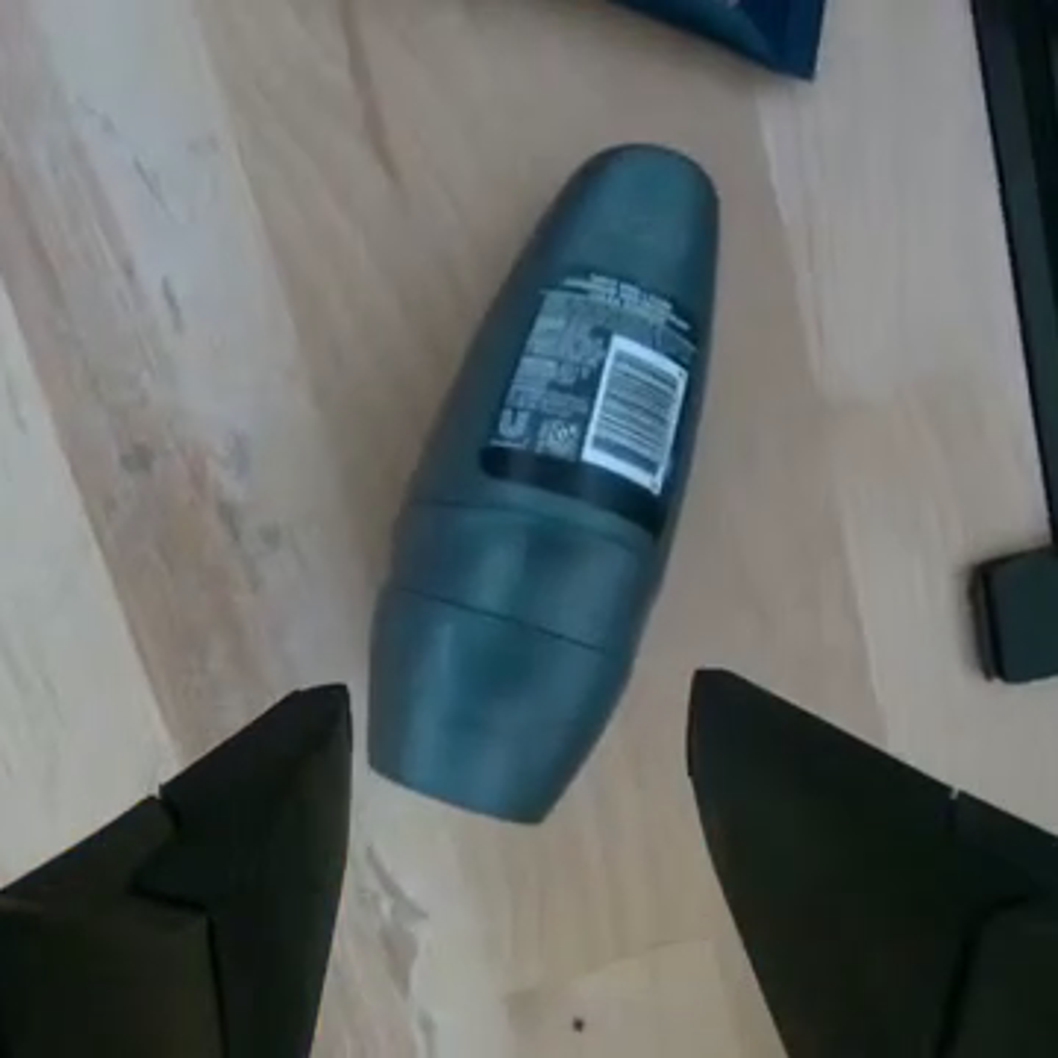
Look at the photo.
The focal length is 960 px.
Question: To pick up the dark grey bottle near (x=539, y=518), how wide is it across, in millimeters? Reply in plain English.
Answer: The true width of the dark grey bottle near (x=539, y=518) is 41 mm.

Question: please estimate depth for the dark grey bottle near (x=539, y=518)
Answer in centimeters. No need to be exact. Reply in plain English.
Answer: The range from the camera to the dark grey bottle near (x=539, y=518) is 14 cm.

